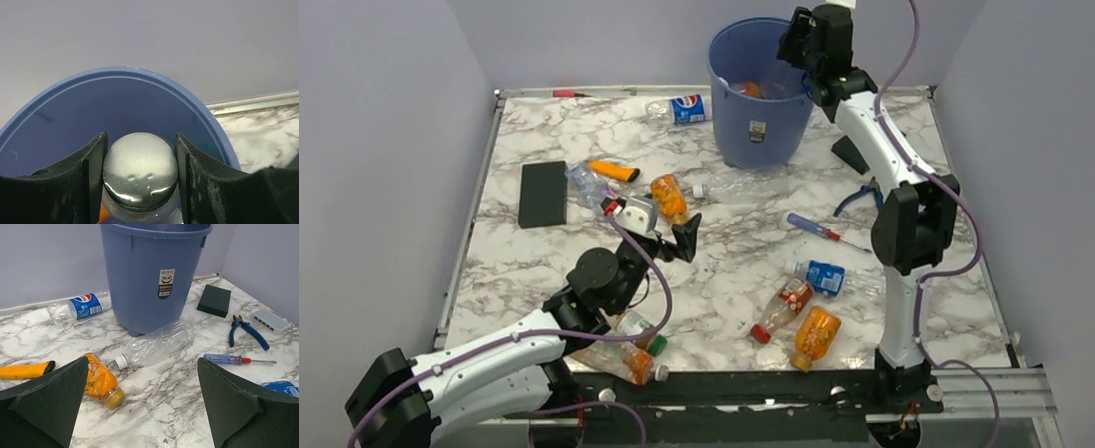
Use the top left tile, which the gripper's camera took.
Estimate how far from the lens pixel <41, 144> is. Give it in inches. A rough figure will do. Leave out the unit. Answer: 8
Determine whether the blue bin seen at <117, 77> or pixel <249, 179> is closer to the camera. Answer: pixel <249, 179>
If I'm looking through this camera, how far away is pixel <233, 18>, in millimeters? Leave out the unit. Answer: 242
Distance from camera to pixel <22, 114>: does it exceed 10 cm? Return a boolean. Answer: True
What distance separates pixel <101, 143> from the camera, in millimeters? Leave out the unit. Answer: 120
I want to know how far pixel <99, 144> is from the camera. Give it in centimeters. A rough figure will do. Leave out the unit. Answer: 12
